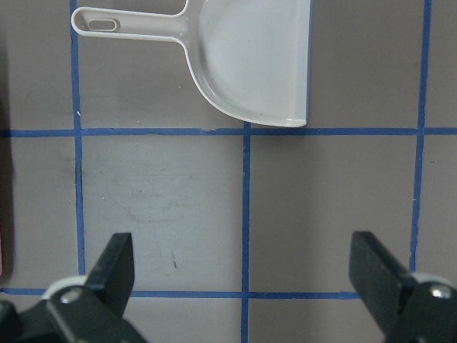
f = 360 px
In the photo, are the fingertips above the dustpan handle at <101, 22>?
no
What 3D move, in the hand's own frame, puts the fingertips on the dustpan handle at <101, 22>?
15.4 centimeters left, 13.7 centimeters up, 30.4 centimeters forward
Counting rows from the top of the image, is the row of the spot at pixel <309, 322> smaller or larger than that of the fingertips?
larger
